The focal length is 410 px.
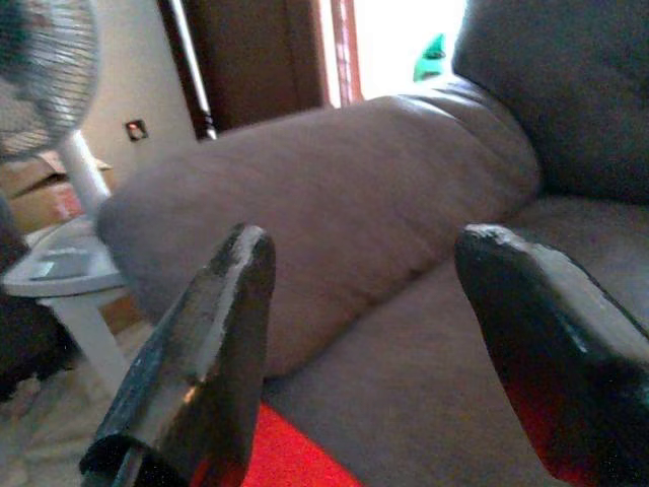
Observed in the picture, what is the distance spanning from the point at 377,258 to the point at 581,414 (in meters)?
0.34

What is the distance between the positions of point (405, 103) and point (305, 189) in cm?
26.5

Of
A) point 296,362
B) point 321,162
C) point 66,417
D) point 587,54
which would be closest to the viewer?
point 296,362

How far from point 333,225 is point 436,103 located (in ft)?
1.04

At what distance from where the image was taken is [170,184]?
38.6cm

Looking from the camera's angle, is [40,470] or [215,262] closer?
[215,262]

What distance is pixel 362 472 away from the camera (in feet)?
0.94

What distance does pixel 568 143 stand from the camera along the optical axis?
0.56 metres

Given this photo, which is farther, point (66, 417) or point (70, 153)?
point (66, 417)

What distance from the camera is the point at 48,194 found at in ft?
3.04

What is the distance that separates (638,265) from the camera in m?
0.40

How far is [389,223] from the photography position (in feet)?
1.37

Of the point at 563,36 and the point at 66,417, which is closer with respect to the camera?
the point at 563,36

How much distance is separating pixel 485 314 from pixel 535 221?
482 mm

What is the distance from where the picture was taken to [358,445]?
0.983ft

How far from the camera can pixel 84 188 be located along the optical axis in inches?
29.36

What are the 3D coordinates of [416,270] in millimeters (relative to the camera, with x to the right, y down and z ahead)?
(98, 35, 429)

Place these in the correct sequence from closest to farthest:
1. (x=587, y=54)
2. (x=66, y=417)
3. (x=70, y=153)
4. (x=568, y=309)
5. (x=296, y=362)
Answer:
1. (x=568, y=309)
2. (x=296, y=362)
3. (x=587, y=54)
4. (x=70, y=153)
5. (x=66, y=417)

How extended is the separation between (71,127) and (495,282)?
2.109ft

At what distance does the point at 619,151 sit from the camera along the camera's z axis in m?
0.52

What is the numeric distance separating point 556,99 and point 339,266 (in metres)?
0.42

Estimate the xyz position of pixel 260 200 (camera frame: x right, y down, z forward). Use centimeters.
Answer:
(-5.8, -3.4, 37.6)

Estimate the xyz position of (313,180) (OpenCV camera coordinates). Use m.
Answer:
(-0.009, -0.057, 0.409)
